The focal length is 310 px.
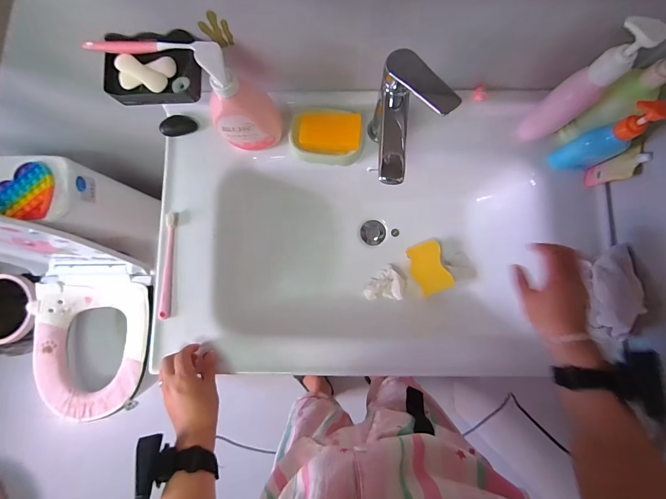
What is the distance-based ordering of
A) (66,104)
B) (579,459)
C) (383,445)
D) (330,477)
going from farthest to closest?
(66,104) → (579,459) → (383,445) → (330,477)

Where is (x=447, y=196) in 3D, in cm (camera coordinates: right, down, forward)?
(24.4, -11.4, 66.2)

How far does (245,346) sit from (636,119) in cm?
69.8

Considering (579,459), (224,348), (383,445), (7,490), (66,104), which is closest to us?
(383,445)

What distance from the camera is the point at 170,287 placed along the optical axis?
1.806 ft

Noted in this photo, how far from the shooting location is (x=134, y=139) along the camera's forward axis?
78.5 cm

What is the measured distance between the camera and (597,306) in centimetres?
49.9

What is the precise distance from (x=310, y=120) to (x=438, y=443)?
0.503 metres

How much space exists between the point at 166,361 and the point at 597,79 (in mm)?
757

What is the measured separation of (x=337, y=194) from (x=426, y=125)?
8.73 inches

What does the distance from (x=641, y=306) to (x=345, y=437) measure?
51.1cm

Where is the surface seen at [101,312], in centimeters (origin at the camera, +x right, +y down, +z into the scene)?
(-84.9, 23.2, 113.3)

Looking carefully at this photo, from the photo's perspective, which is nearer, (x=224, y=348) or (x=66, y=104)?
(x=224, y=348)

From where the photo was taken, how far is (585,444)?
1.193ft

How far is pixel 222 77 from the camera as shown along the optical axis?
1.226ft

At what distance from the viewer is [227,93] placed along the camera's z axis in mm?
421

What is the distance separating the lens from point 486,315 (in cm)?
57.8

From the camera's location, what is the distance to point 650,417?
1.113ft

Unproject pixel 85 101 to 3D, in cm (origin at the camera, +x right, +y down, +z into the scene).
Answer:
(-54.7, -32.6, 68.1)

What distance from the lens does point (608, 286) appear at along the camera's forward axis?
49.4 cm

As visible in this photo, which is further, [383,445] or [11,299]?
[11,299]

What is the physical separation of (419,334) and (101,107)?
2.870 ft
